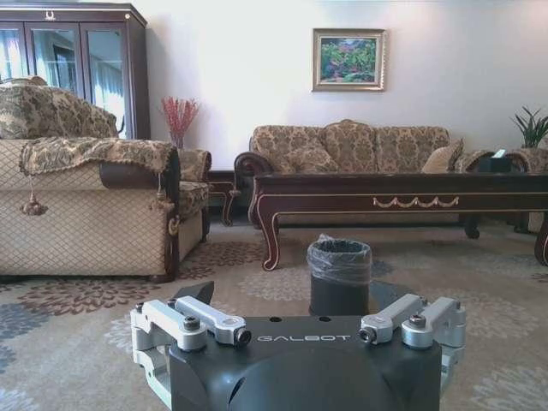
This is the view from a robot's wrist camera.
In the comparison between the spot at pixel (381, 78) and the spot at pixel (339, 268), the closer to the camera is the spot at pixel (339, 268).
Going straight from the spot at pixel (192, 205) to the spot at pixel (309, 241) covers 0.99m.
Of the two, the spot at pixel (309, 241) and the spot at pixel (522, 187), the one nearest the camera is the spot at pixel (522, 187).
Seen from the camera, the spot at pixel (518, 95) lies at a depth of 3.69m.
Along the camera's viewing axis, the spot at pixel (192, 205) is 1.82m out.
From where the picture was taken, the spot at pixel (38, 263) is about 1.55m away.
